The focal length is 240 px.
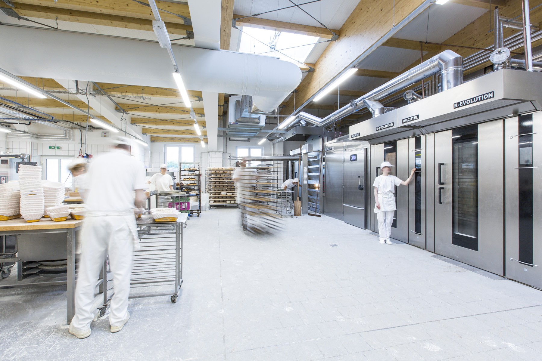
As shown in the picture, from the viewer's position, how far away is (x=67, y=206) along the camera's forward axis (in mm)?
2148

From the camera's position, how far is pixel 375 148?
529cm

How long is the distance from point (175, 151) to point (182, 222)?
472 inches

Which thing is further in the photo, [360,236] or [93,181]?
[360,236]

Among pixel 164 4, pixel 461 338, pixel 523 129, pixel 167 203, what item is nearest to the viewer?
pixel 461 338

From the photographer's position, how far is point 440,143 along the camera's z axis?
3820 mm

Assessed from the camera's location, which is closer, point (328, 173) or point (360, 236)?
point (360, 236)

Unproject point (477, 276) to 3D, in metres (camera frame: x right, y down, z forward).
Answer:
(2.65, 1.24, 3.02)

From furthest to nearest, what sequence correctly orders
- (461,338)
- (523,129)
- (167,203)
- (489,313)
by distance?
(167,203), (523,129), (489,313), (461,338)

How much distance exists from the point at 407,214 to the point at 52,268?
5355mm

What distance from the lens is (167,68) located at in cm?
374

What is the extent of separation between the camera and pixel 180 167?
8.84m

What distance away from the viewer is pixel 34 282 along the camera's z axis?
9.05 feet

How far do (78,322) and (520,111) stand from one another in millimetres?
4915

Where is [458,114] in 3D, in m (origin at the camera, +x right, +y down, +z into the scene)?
(2.52, -0.89, 3.16)

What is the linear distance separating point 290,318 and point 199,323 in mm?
804

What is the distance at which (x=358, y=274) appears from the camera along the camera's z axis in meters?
3.07

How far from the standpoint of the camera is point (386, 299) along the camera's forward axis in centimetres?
245

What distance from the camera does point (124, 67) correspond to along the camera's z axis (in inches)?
143

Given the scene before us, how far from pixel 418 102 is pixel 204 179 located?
11201 mm

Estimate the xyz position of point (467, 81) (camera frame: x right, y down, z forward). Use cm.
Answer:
(239, -120, 287)

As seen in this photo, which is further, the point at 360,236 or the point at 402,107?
the point at 360,236

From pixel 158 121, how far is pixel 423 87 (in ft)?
31.6
